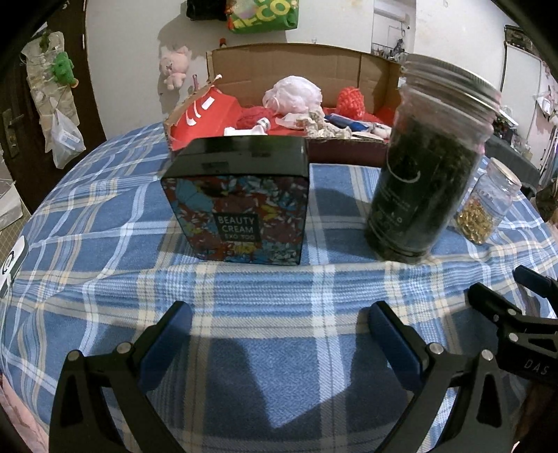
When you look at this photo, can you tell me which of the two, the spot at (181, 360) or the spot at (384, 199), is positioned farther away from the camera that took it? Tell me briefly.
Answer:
It would be the spot at (384, 199).
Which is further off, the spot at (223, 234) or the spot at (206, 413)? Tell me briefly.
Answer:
The more distant is the spot at (223, 234).
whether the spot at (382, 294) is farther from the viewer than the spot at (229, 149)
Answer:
yes
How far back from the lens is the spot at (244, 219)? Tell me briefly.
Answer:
Its depth is about 10 centimetres.
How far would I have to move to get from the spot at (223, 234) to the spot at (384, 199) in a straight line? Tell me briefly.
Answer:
I'd say 10 centimetres.
